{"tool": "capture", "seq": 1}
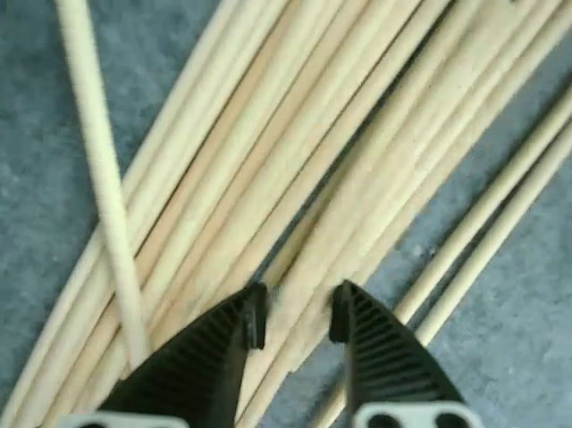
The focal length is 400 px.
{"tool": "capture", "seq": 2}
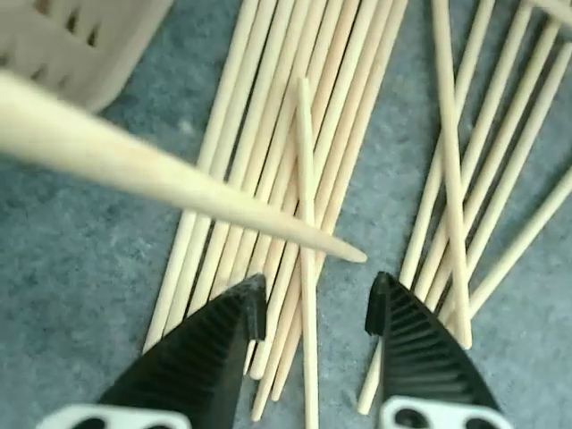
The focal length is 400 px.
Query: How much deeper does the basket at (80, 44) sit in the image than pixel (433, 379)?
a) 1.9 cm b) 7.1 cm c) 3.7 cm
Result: c
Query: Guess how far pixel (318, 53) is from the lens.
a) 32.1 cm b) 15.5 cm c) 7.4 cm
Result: b
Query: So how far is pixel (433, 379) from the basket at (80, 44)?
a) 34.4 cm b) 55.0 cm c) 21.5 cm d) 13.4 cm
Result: d
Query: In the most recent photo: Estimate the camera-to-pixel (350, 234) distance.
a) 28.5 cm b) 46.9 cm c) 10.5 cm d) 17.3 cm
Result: d
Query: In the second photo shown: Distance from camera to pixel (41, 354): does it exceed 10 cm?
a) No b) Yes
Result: b
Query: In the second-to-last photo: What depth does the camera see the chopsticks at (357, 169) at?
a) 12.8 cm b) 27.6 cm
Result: a
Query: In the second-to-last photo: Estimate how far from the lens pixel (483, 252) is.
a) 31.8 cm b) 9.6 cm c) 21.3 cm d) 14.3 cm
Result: d
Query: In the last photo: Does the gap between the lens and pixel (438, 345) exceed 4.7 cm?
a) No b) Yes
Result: b
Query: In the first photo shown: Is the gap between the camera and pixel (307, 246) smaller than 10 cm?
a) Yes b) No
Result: b
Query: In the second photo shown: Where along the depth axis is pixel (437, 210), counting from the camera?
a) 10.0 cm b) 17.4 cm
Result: b
